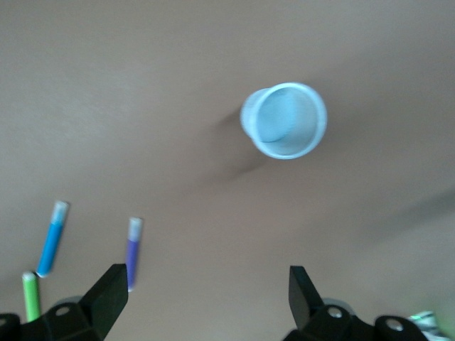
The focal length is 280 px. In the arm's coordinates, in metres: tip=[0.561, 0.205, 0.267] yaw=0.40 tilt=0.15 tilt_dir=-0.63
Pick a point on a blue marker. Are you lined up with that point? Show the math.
Blue marker: at (60, 209)
Where the gripper would land: (206, 168)
Gap right in the picture ≈ -0.227 m
Gap up in the picture ≈ -0.056 m
Picture right, in the arm's axes = (cos(yaw), sin(yaw)) = (cos(0.40), sin(0.40)) = (0.921, 0.389)
Picture up, in the arm's axes = (-sin(yaw), cos(yaw)) = (-0.389, 0.921)
Move = gap right * picture right + gap up * picture up = -0.227 * (0.921, 0.389) + (-0.056) * (-0.389, 0.921) = (-0.187, -0.140) m
Goal = tip + move = (0.561, 0.205) + (-0.187, -0.140) = (0.374, 0.065) m
Length of the move = sqrt((-0.187)^2 + (-0.140)^2) = 0.234 m
Lined up (within 0.02 m)? 0.234 >= 0.02, so no
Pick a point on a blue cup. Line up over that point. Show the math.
Blue cup: at (283, 116)
Where the gripper would land: (206, 168)
Gap right in the picture ≈ 0.117 m
Gap up in the picture ≈ 0.077 m
Picture right, in the arm's axes = (cos(yaw), sin(yaw)) = (cos(0.40), sin(0.40)) = (0.921, 0.389)
Picture up, in the arm's axes = (-sin(yaw), cos(yaw)) = (-0.389, 0.921)
Move = gap right * picture right + gap up * picture up = 0.117 * (0.921, 0.389) + 0.077 * (-0.389, 0.921) = (0.078, 0.116) m
Goal = tip + move = (0.561, 0.205) + (0.078, 0.116) = (0.639, 0.321) m
Length of the move = sqrt(0.078^2 + 0.116^2) = 0.140 m
Lined up to begin with (within 0.02 m)? 0.140 >= 0.02, so no
